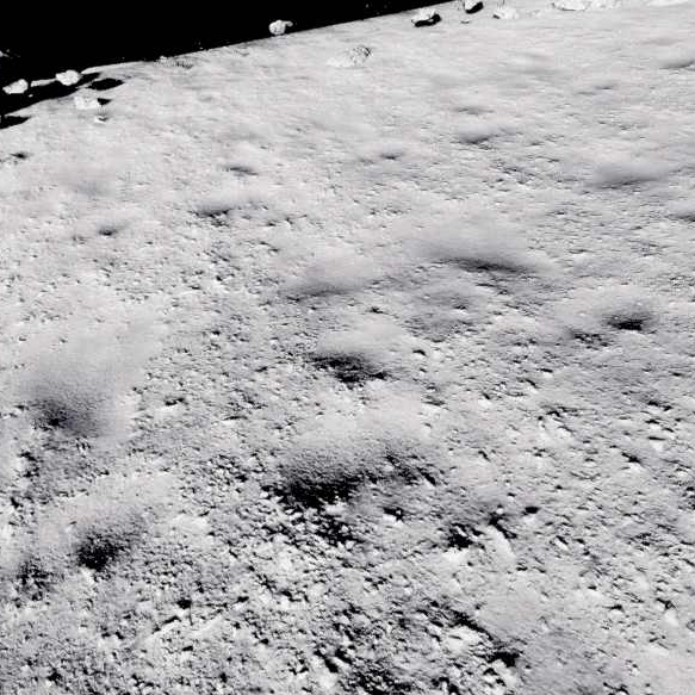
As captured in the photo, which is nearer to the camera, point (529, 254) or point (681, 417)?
point (681, 417)

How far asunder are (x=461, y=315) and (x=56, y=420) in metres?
3.54

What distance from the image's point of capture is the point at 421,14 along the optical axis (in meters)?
9.57

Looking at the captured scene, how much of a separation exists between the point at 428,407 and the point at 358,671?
1.56 meters

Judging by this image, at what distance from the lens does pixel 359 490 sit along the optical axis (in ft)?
7.75

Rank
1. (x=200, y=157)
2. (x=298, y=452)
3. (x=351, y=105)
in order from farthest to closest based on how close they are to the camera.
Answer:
(x=351, y=105)
(x=200, y=157)
(x=298, y=452)

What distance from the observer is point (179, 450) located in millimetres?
2747

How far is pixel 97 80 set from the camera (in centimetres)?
952

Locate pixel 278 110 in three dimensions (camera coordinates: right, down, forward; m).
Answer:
(-1.30, -4.48, 7.27)

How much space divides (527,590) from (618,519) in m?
0.66

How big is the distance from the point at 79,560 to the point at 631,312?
437 cm

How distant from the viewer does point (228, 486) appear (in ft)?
8.17

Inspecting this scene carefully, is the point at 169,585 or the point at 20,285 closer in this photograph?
the point at 169,585

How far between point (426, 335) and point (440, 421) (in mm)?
895

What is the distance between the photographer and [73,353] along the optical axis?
12.2 ft

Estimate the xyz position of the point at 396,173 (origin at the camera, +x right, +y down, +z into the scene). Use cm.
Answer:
(71, -250, 552)

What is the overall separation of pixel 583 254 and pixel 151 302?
454 cm

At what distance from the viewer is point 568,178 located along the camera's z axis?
16.7ft

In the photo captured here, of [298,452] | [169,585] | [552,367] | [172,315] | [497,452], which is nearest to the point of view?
[169,585]

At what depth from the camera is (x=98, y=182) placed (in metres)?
5.80

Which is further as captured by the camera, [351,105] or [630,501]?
[351,105]

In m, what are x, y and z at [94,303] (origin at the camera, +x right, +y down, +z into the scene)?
(-2.77, -0.48, 4.18)

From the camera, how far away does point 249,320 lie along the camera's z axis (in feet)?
12.4
